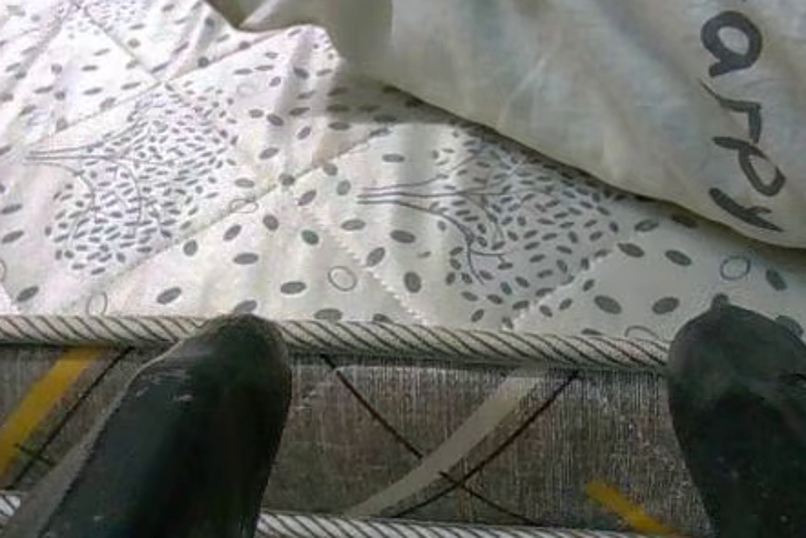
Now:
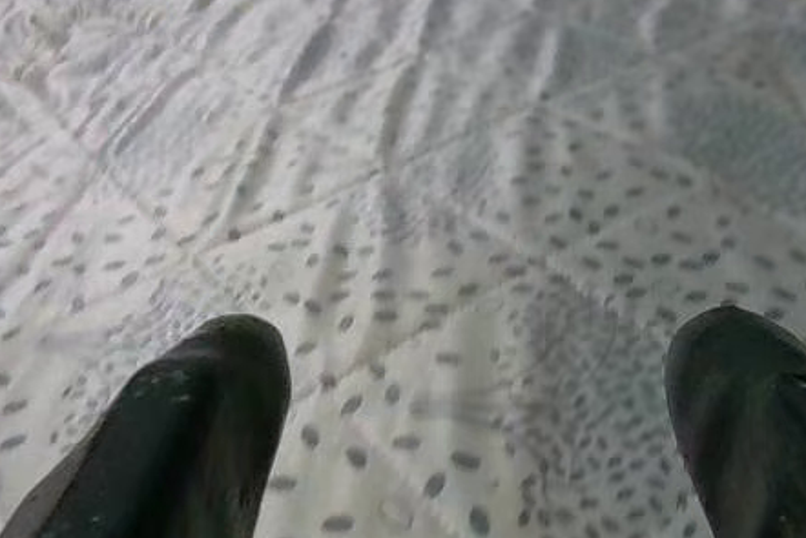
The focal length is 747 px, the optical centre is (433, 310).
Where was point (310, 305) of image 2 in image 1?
[273, 119]
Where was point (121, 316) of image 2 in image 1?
[102, 133]
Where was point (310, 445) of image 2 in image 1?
[271, 229]
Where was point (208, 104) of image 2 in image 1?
out of view
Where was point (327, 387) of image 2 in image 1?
[286, 184]
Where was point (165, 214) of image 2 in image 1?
[137, 46]
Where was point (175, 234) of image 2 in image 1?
[148, 63]
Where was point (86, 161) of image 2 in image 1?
[60, 0]
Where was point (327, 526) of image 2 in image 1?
[283, 288]
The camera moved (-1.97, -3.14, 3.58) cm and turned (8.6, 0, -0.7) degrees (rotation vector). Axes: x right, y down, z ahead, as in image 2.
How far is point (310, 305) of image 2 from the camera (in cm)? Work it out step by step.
In image 1: (273, 119)
Lens distortion: small
Corrected for the turn = (273, 119) rotated by (-8.6, 0, 0.7) degrees = (279, 233)
Shift in y = 233 - 305 = -72 px
Pixels from centre = 233 - 310 = -77 px
Depth = (focal length · move down - pixels from centre · move ahead) / shift = (747 · (-3.14) - (-77) · 3.58) / (-72) = (-2345.58 - (-275.66)) / (-72) = -2069.92 / (-72) = 28.7 cm
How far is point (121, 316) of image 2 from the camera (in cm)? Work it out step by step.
In image 1: (102, 133)
Lens distortion: small
Corrected for the turn = (102, 133) rotated by (-8.6, 0, 0.7) degrees = (111, 244)
Shift in y = 244 - 316 = -72 px
Pixels from centre = 244 - 310 = -66 px
Depth = (focal length · move down - pixels from centre · move ahead) / shift = (747 · (-3.14) - (-66) · 3.58) / (-72) = (-2345.58 - (-236.28)) / (-72) = -2109.3 / (-72) = 29.3 cm
